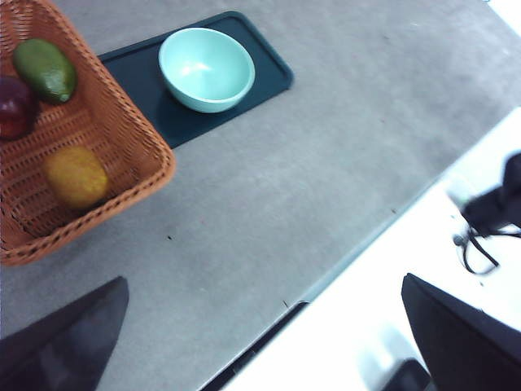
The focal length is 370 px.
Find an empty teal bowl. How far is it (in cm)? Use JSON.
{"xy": [207, 68], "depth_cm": 53.4}
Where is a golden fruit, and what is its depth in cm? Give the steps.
Location: (76, 175)
Opposite edges: (59, 149), (93, 204)
Size in the image = √((93 - 59)² + (204 - 149)²) = 65 px
Physical size ≈ 6.7 cm
Depth = focal length × physical size / size in the image = 370 × 6.7 / 65 = 38.1 cm
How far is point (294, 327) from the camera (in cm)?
43.6
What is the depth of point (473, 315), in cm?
9.2
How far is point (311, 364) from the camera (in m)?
0.42
